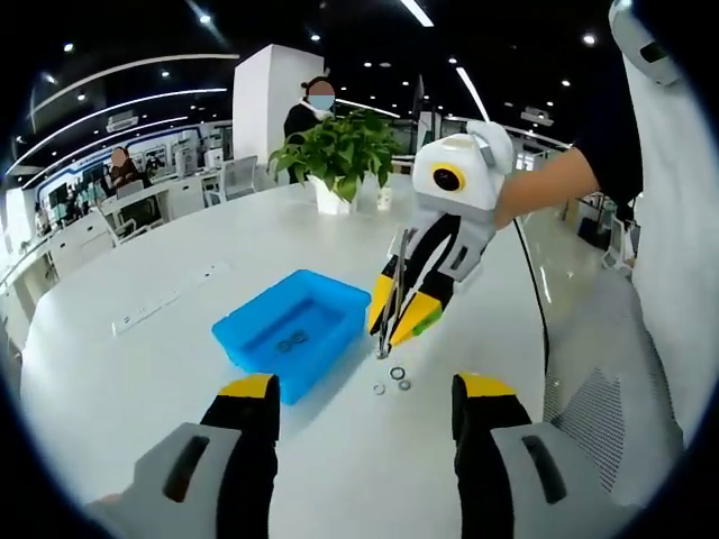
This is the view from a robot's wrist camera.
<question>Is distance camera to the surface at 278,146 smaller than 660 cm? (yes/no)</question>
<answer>Yes</answer>
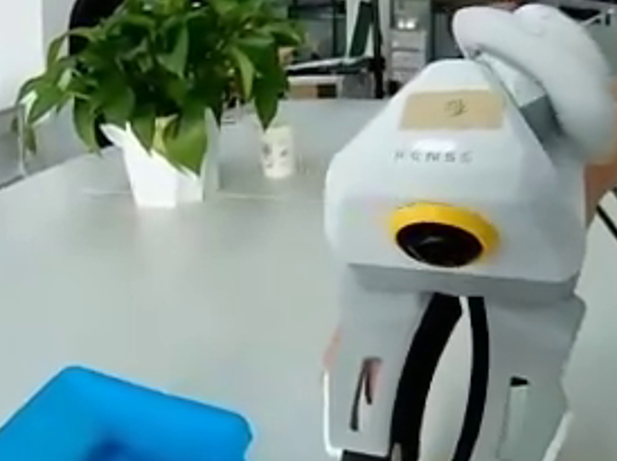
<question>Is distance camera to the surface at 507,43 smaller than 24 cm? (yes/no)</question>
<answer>Yes</answer>
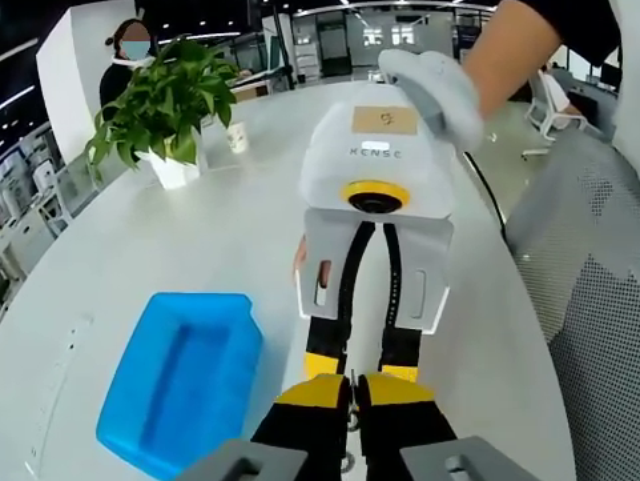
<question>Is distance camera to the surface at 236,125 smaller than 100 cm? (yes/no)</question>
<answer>Yes</answer>
